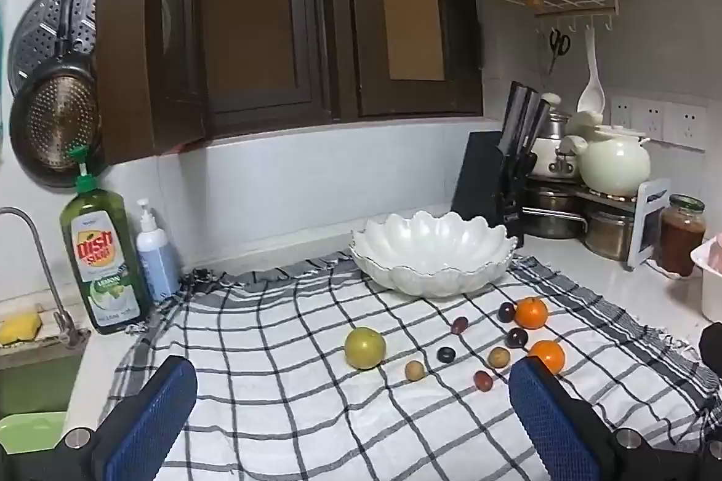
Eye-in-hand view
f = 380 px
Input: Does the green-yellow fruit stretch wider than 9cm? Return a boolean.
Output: False
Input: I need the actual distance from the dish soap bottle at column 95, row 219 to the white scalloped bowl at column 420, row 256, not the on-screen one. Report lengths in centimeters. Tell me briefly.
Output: Somewhere around 55.9cm.
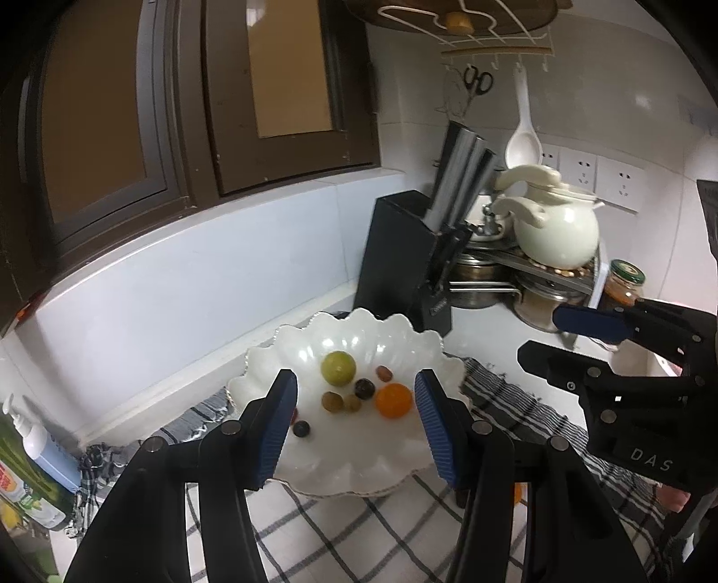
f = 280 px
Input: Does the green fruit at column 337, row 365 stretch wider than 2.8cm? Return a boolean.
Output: True
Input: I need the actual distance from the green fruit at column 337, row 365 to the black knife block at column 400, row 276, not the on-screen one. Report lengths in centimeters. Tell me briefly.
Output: Somewhere around 14.9cm.
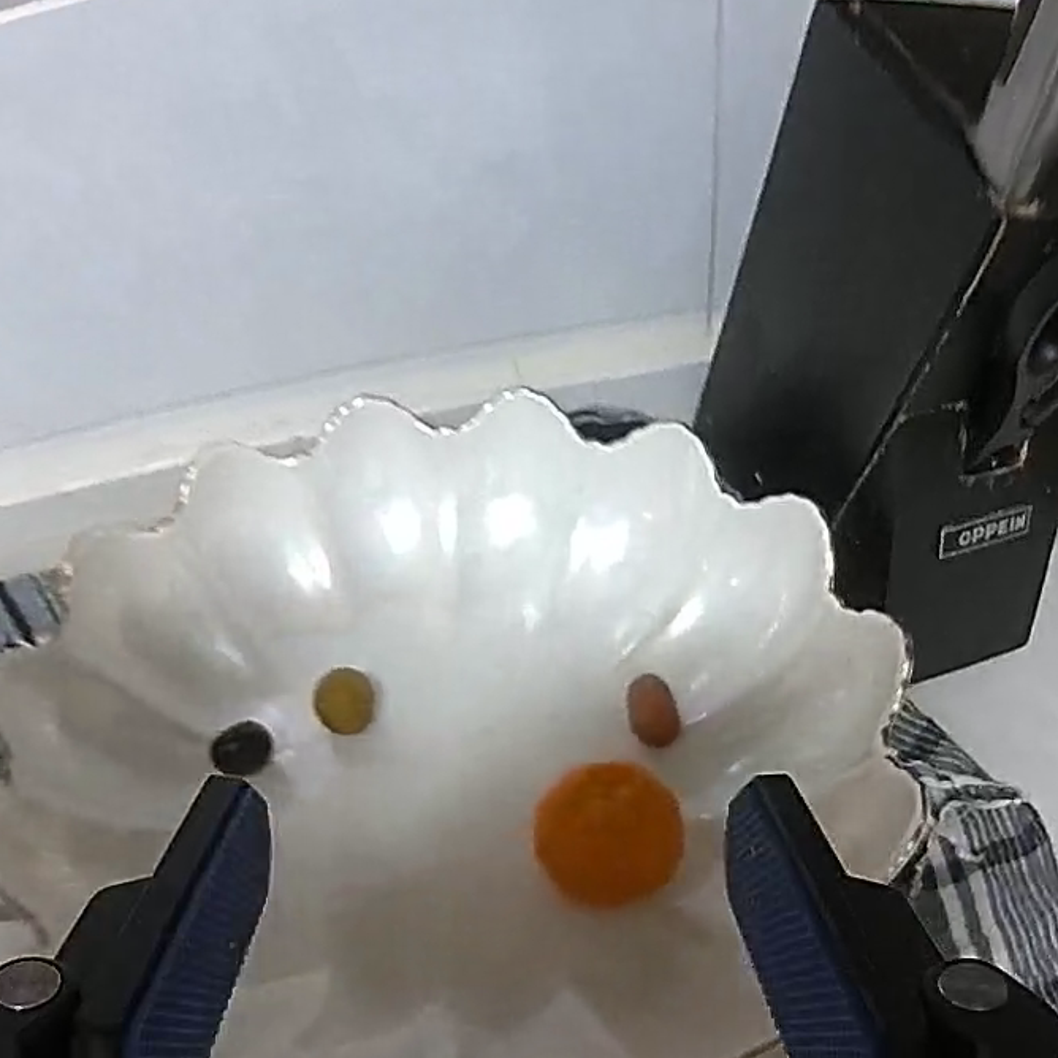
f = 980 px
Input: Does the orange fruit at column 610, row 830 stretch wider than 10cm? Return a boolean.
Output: False
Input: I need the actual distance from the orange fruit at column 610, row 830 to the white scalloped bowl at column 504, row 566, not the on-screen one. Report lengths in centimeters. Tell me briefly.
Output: Somewhere around 13.1cm.
